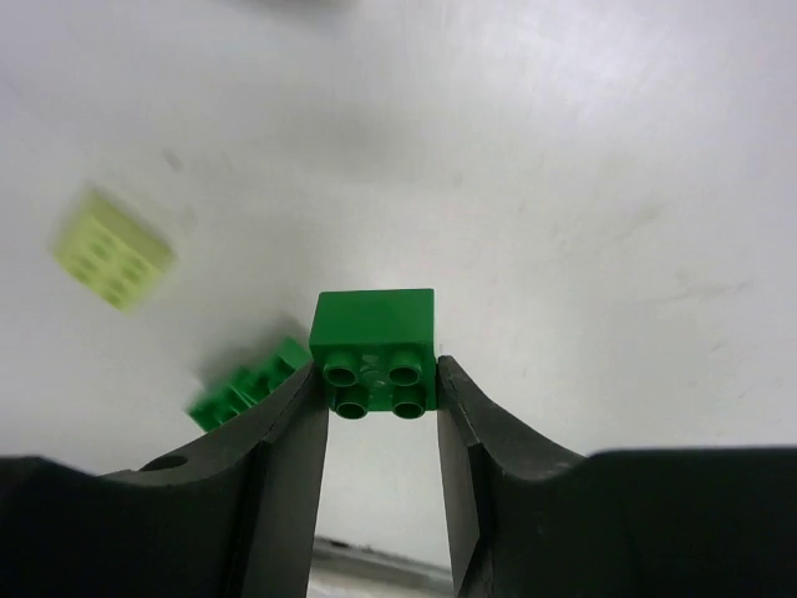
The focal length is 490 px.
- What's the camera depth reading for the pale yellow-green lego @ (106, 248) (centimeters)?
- 21.9cm.
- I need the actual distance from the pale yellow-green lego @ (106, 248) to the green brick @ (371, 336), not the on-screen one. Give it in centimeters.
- 15.9cm.
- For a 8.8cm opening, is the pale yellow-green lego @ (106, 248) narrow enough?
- Yes.
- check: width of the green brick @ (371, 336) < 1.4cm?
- No.
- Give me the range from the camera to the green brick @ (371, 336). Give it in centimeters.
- 12.8cm.
